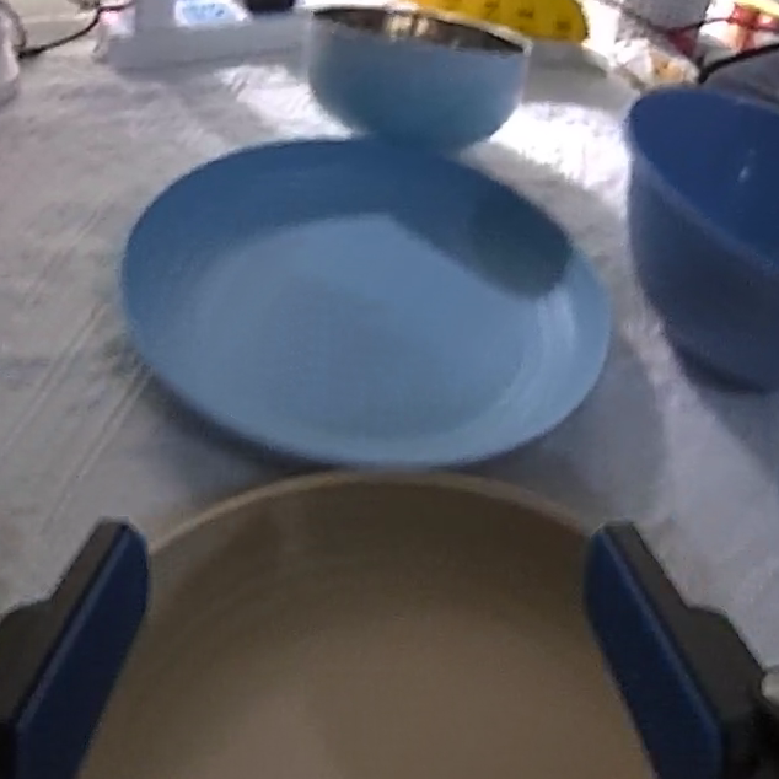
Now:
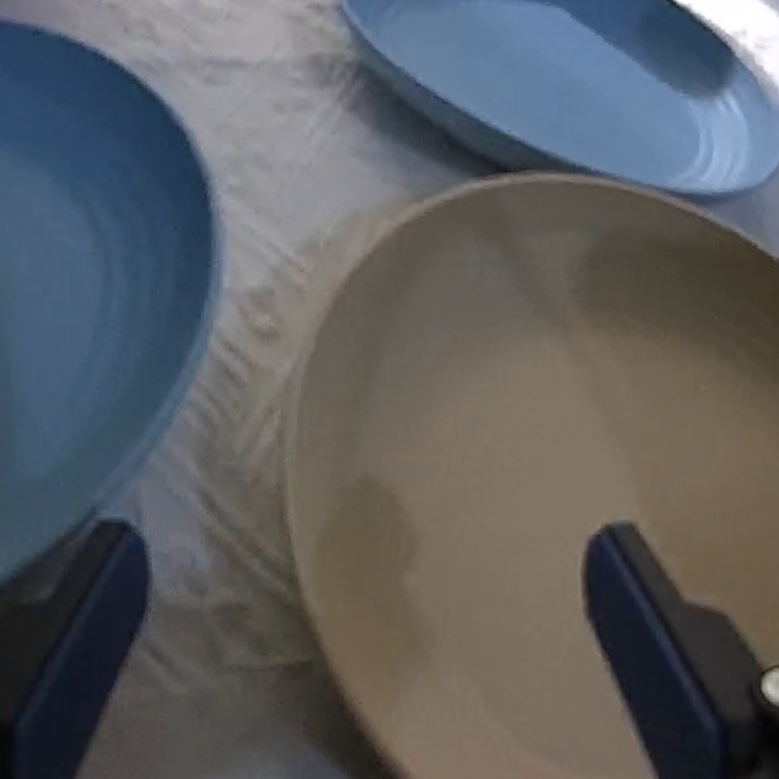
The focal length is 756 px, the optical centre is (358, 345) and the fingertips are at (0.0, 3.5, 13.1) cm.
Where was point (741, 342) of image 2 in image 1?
[527, 610]
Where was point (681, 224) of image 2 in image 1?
[450, 504]
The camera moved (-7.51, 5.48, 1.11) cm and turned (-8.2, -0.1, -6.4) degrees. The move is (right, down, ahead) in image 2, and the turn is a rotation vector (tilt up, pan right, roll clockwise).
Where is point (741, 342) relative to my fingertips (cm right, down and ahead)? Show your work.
Match in image 1: (527, 610)
Lens distortion: too large to triangulate
Estimated depth ≈ 21.3 cm
Right of the camera ≈ 11.9 cm
Down from the camera ≈ -0.1 cm
Offset = (right, down, depth) - fingertips = (11.9, -0.1, 21.3) - (0.0, 3.5, 13.1) = (11.9, -3.6, 8.2) cm
Between the fingers? no
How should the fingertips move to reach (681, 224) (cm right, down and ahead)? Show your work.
Match in image 1: (450, 504)
Lens distortion: too large to triangulate
Estimated depth ≈ 21.5 cm
Right of the camera ≈ 9.9 cm
Down from the camera ≈ -3.7 cm
Offset = (right, down, depth) - fingertips = (9.9, -3.7, 21.5) - (0.0, 3.5, 13.1) = (9.9, -7.2, 8.4) cm
Between the fingers? no
